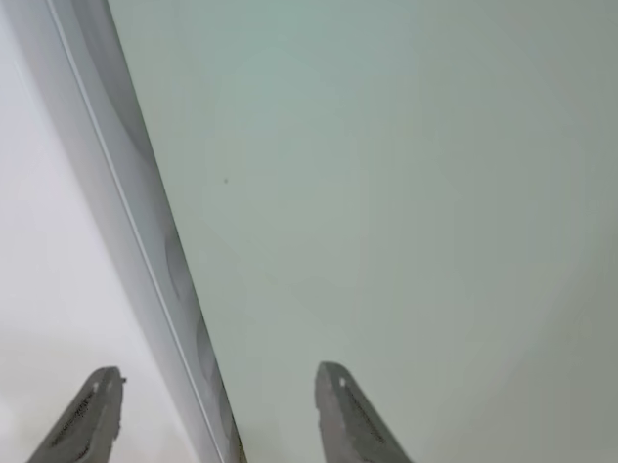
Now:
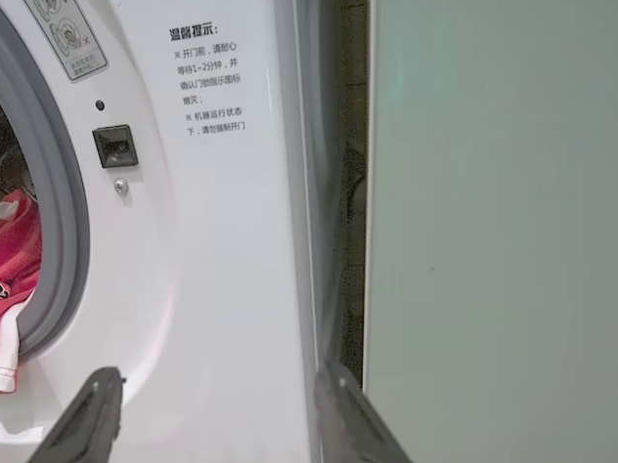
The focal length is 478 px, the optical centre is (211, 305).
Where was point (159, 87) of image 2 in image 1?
out of view
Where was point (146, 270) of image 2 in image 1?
out of view
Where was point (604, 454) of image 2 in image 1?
[444, 342]
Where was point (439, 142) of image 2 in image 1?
[188, 34]
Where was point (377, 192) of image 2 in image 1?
[144, 103]
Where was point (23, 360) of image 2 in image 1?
out of view
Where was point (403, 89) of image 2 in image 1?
out of view
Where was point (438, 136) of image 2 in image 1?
[185, 28]
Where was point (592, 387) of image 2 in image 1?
[413, 276]
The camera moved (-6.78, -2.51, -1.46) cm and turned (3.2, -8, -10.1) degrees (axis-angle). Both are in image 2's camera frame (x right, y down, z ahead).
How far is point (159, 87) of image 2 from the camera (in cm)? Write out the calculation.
Same point in image 1: out of view, so can't triangulate
Estimated depth ≈ 22.6 cm
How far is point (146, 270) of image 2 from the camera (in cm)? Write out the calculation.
Same point in image 1: out of view, so can't triangulate
Estimated depth ≈ 31.3 cm
